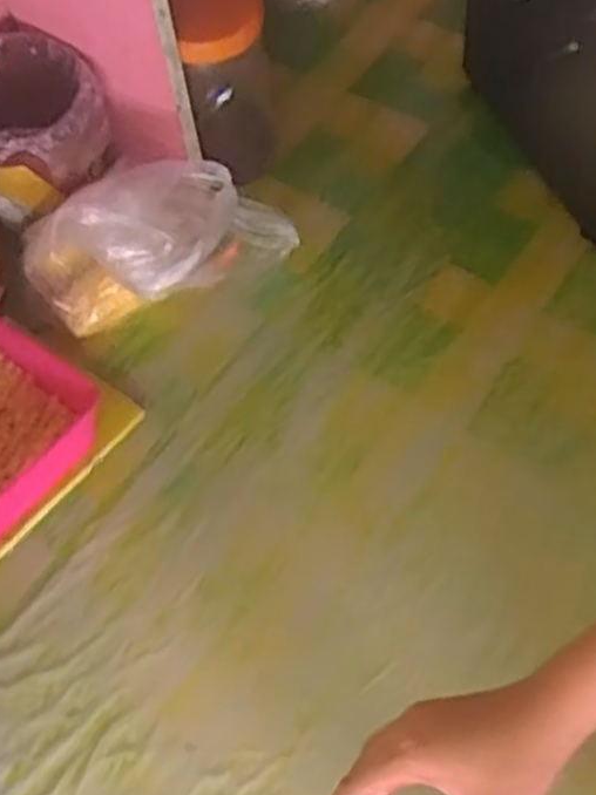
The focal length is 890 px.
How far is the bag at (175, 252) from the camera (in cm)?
73.5
